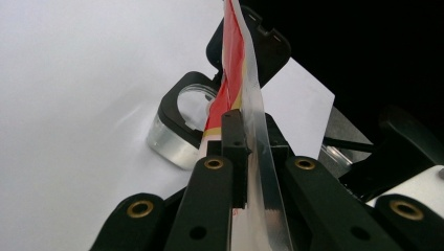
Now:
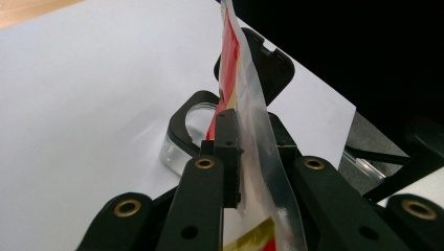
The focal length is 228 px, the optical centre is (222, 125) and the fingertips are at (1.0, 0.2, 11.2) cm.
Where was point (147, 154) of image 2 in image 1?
[133, 138]
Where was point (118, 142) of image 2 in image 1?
[101, 125]
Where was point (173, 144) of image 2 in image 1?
[163, 127]
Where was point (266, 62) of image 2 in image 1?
[263, 42]
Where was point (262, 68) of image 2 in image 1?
[258, 49]
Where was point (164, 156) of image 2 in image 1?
[152, 140]
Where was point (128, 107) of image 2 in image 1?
[110, 88]
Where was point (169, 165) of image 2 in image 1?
[156, 150]
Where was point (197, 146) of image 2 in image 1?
[190, 129]
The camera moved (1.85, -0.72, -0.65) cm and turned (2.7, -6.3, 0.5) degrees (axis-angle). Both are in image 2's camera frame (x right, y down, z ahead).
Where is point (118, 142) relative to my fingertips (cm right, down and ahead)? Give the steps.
In image 1: (101, 125)
Lens distortion: small
With the camera's turn undone = (101, 125) rotated by (-2.7, 6.3, -0.5) degrees = (131, 136)
Parallax in x = 131 - 118 = 13 px
Pixels from centre = 131 - 222 = -91 px
Depth = (focal length * move right - pixels from centre * move ahead) / parallax = (228 * 1.85 - (-91) * (-0.65)) / 13 = (421.8 - 59.15) / 13 = 362.65 / 13 = 27.9 cm
Right of the camera = (x - centre x) * depth / focal length = (118 - 222) * 27.9 / 228 = -12.7 cm
Down from the camera = (y - centre y) * depth / focal length = (142 - 125) * 27.9 / 228 = 2.1 cm
Offset = (right, down, depth) - fingertips = (-12.7, 2.1, 27.9) - (1.0, 0.2, 11.2) = (-13.7, 1.9, 16.7) cm
Would the fingertips close on that exact spot? no
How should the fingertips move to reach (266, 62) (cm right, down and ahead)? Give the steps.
In image 1: (263, 42)
Lens distortion: small
With the camera's turn undone = (263, 42) rotated by (-2.7, 6.3, -0.5) degrees = (288, 52)
Parallax in x = 288 - 266 = 22 px
Pixels from centre = 288 - 222 = 66 px
Depth = (focal length * move right - pixels from centre * move ahead) / parallax = (228 * 1.85 - 66 * (-0.65)) / 22 = (421.8 - (-42.9)) / 22 = 464.7 / 22 = 21.1 cm
Right of the camera = (x - centre x) * depth / focal length = (266 - 222) * 21.1 / 228 = 4.1 cm
Down from the camera = (y - centre y) * depth / focal length = (62 - 125) * 21.1 / 228 = -5.8 cm
Offset = (right, down, depth) - fingertips = (4.1, -5.8, 21.1) - (1.0, 0.2, 11.2) = (3.1, -6.0, 9.9) cm
Would the fingertips close on that exact spot? no
